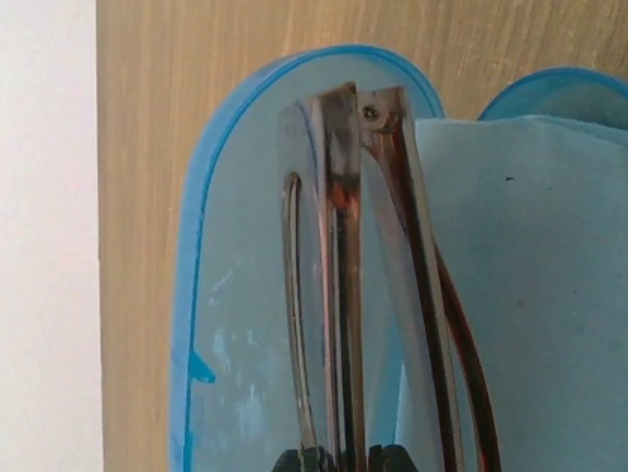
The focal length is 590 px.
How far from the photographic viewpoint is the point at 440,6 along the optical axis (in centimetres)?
15.2

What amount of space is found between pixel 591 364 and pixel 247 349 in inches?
2.75

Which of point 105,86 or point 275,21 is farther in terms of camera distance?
point 105,86

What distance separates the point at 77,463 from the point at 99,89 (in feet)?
1.044

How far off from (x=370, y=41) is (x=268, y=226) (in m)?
0.088

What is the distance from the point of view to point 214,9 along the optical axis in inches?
10.18

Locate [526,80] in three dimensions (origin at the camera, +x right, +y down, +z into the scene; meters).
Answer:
(0.046, -0.033, 0.126)

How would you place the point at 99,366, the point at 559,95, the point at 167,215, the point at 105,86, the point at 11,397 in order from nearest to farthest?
1. the point at 559,95
2. the point at 167,215
3. the point at 105,86
4. the point at 11,397
5. the point at 99,366

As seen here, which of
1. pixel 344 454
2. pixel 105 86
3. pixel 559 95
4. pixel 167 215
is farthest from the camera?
pixel 105 86

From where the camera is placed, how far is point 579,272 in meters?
0.116

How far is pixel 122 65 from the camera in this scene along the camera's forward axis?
367 millimetres

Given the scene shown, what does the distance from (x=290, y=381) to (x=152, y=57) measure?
253 millimetres

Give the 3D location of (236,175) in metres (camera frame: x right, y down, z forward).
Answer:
(-0.014, -0.011, 0.107)

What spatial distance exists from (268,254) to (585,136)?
2.52 inches

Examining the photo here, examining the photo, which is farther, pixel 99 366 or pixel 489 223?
pixel 99 366

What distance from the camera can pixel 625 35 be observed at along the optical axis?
0.113 m

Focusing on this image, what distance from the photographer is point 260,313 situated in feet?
0.377

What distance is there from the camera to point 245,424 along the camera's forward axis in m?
0.116

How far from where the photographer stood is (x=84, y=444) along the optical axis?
50.7 centimetres

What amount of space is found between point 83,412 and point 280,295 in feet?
1.466

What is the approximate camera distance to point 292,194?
0.109 m

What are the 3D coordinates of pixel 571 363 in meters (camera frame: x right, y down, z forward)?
(0.054, 0.027, 0.120)

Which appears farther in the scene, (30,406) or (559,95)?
(30,406)
